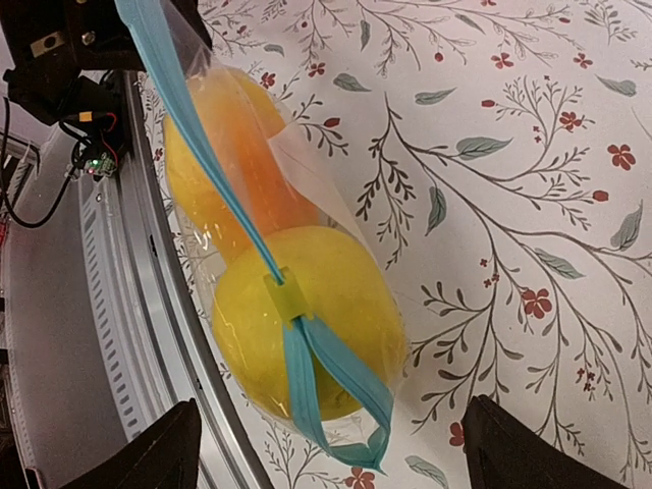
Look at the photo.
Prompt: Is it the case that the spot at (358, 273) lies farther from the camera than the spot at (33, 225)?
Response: No

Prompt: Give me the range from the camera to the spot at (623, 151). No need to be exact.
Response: Around 0.14 m

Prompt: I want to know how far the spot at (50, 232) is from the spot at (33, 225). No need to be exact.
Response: Around 0.08 m

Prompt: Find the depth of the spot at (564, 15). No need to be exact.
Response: Around 0.16 m

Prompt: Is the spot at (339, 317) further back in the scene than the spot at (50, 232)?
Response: No

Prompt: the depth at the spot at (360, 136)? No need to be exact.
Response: Around 0.21 m

